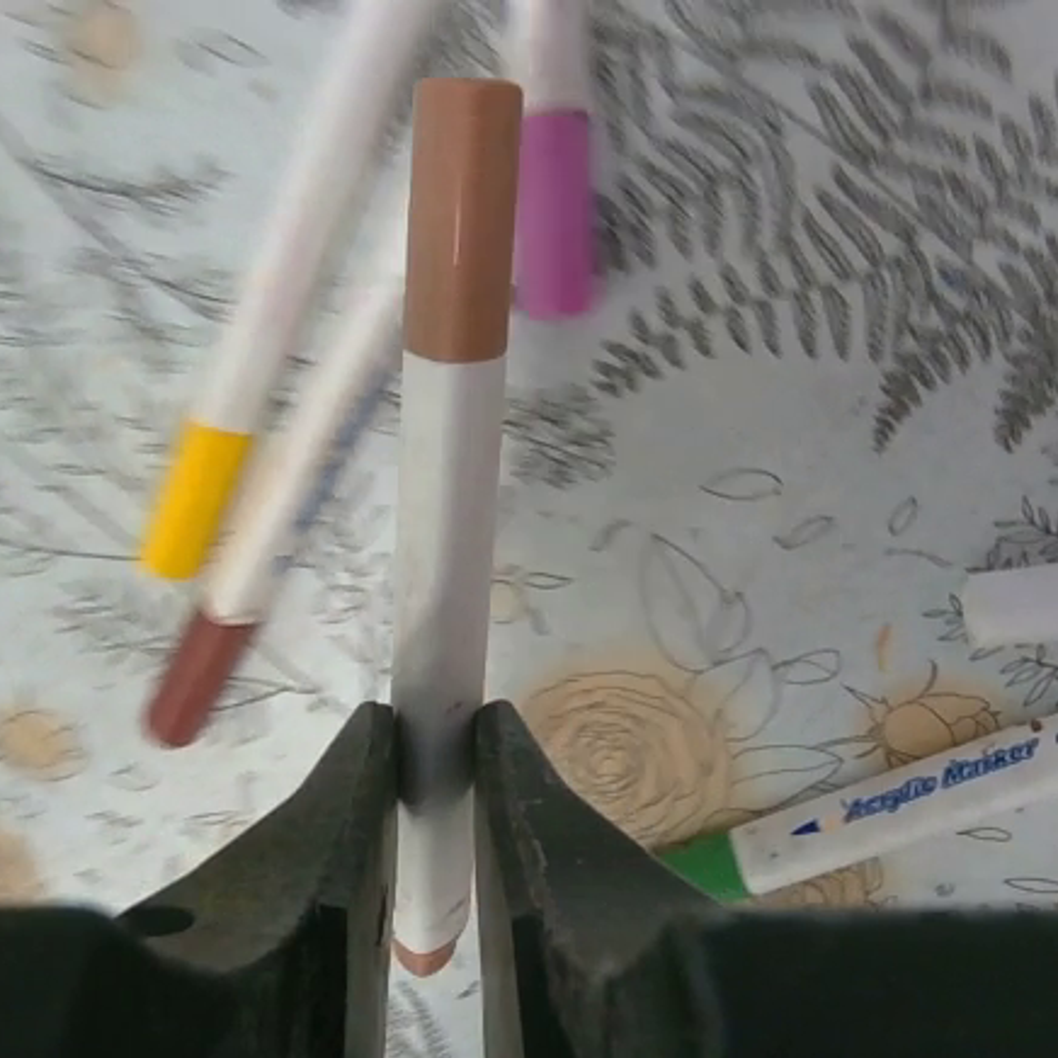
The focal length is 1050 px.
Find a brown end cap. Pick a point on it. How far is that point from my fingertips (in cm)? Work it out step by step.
Where the fingertips would meet: pixel (436, 724), depth: about 14.9 cm
Brown end cap: pixel (471, 110), depth: about 11.2 cm
Ahead = object depth - fingertip depth = 11.2 - 14.9 = -3.7 cm
Right of the fingertips: about 0.4 cm
Down from the fingertips: about -7.0 cm
Total distance = sqrt(ahead^2 + right^2 + down^2) = sqrt((-3.7)^2 + 0.4^2 + (-7.0)^2) = 7.9 cm
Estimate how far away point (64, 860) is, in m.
0.225
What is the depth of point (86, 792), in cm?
21.8
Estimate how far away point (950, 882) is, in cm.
18.9
